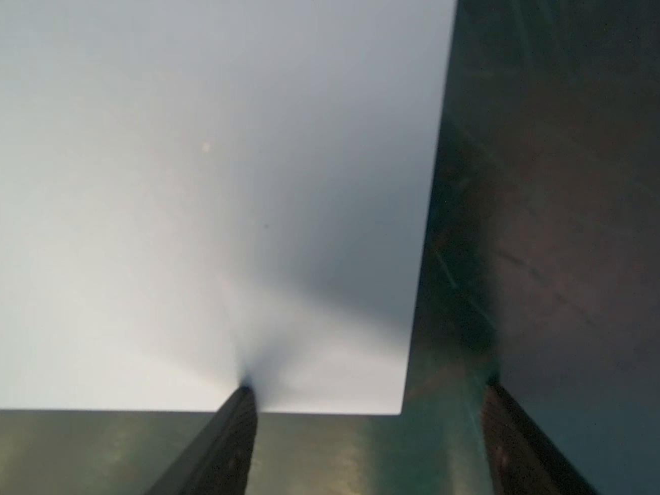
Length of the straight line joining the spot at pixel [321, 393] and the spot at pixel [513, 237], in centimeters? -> Best guess: 6.7 centimeters.
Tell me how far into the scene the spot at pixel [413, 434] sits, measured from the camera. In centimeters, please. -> It's roughly 11.2 centimeters from the lens.
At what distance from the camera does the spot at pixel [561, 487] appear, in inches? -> Close to 2.6 inches.
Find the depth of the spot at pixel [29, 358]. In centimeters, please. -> Maybe 9.9 centimeters.
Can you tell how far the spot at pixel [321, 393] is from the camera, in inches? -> Maybe 4.0 inches.
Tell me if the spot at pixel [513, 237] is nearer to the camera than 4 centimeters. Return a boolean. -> False
